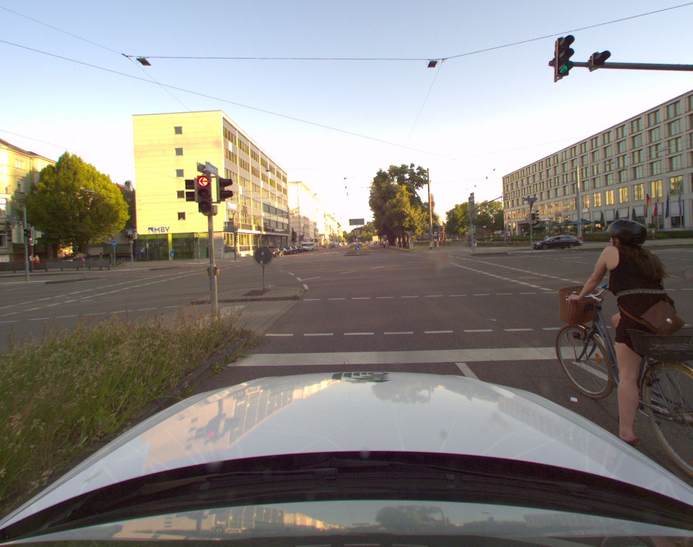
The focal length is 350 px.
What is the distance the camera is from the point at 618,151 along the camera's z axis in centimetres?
6681

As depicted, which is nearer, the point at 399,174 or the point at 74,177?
the point at 74,177

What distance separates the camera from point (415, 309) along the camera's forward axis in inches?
318

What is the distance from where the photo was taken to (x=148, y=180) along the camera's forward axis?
175ft

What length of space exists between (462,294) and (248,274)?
1288cm

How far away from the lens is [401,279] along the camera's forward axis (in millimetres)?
14223

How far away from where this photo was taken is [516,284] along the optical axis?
11719mm

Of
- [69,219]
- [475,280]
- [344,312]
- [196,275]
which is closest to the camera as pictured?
[344,312]

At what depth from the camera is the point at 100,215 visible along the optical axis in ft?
159

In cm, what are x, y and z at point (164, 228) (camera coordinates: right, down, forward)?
(-2803, -704, 5400)

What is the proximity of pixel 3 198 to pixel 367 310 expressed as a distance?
196ft

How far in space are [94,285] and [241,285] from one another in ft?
30.7

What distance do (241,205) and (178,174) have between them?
11123mm

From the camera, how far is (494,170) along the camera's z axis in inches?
821

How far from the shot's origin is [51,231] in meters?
45.7

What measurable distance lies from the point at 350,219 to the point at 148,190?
107 feet

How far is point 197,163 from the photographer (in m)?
7.58

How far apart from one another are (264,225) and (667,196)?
75467 millimetres

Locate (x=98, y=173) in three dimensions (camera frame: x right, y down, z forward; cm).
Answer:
(-3566, -1429, 4976)

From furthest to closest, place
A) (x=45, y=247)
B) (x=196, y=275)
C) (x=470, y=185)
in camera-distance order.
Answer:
(x=45, y=247), (x=470, y=185), (x=196, y=275)

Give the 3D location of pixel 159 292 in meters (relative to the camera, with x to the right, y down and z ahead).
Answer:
(-7.28, 0.71, 13.90)

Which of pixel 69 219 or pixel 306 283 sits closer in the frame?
pixel 306 283

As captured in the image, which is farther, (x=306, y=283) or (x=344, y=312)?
(x=306, y=283)
